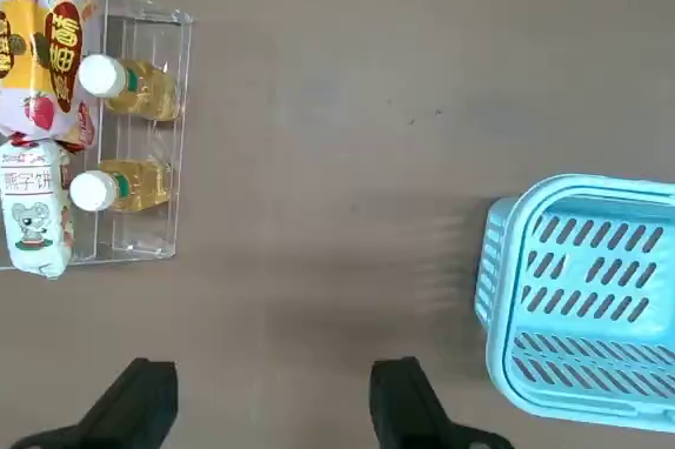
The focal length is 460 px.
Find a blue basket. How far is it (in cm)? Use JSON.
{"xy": [583, 296], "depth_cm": 59.9}
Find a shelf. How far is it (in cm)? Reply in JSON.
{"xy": [151, 249], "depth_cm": 62.4}
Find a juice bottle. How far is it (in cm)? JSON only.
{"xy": [126, 187], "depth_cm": 49.5}
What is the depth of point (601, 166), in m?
0.575
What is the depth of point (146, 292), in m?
0.634
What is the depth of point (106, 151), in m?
0.609
